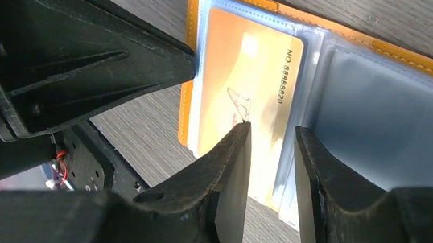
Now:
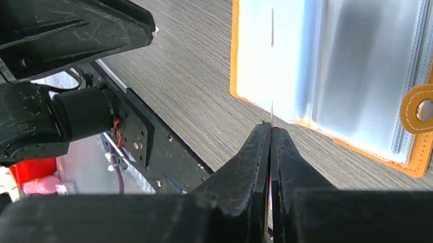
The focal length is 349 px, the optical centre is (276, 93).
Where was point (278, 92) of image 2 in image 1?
hidden
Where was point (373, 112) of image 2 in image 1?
out of view
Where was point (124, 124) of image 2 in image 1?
[71, 156]
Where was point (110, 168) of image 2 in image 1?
hidden
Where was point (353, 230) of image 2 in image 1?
on the gripper
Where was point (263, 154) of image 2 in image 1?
on the gripper
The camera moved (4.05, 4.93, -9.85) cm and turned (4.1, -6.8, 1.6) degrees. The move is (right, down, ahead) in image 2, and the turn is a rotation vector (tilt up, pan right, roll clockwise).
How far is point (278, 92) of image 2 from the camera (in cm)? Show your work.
Same point in image 1: hidden, so can't triangulate
Depth ~ 23.9 cm
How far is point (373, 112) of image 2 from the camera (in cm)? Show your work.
Same point in image 1: out of view, so can't triangulate
Depth ~ 19.4 cm
